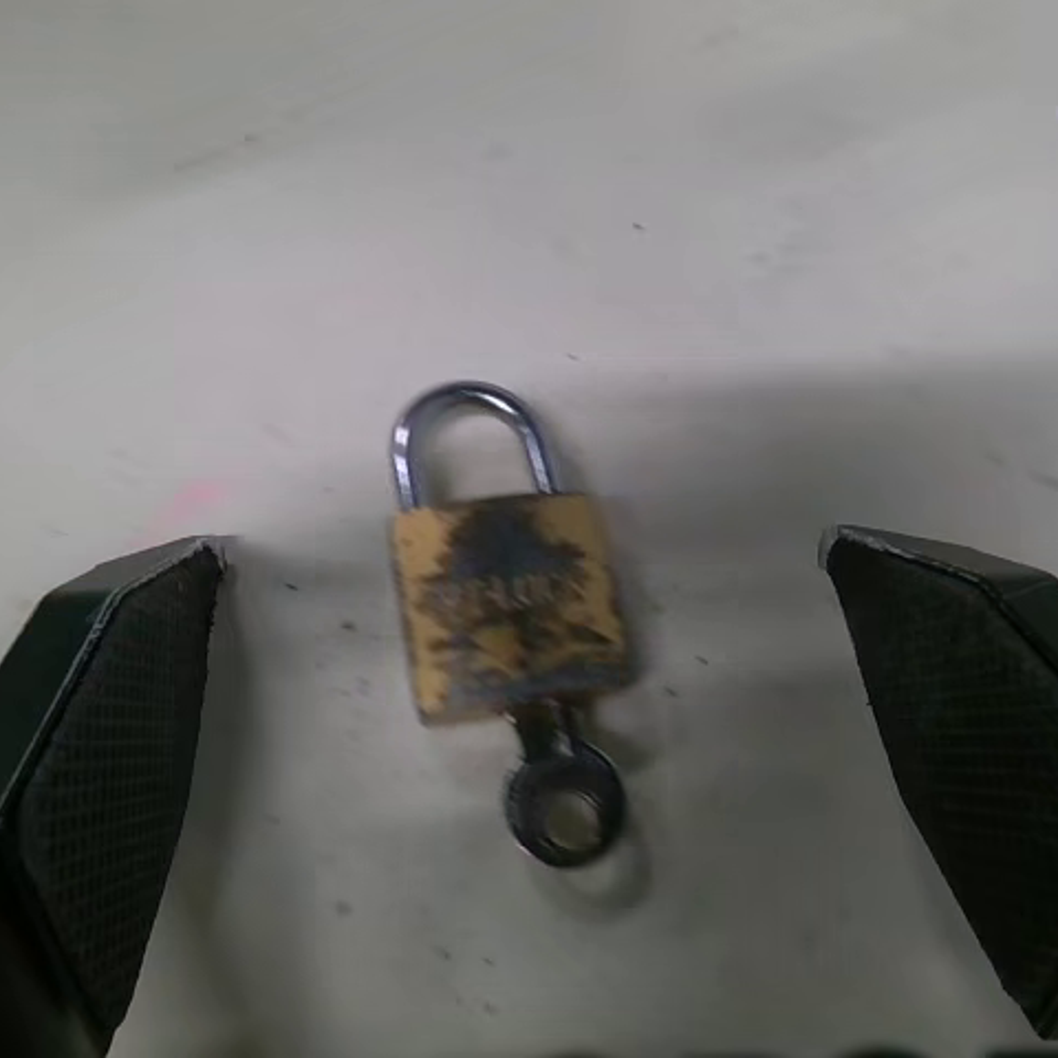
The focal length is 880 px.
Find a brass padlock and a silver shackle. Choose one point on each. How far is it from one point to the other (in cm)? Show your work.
Brass padlock: at (508, 596), depth: about 9.1 cm
Silver shackle: at (419, 417), depth: about 10.7 cm
Offset in the image plane: about 2.3 cm
Depth offset = 10.7 - 9.1 = 1.6 cm
Total distance = sqrt(offset in the image plane^2 + depth offset^2) = sqrt(2.3^2 + 1.6^2) = 2.8 cm
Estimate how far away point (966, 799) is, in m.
0.074
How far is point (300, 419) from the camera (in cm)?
10.9
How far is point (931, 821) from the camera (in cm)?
8.5
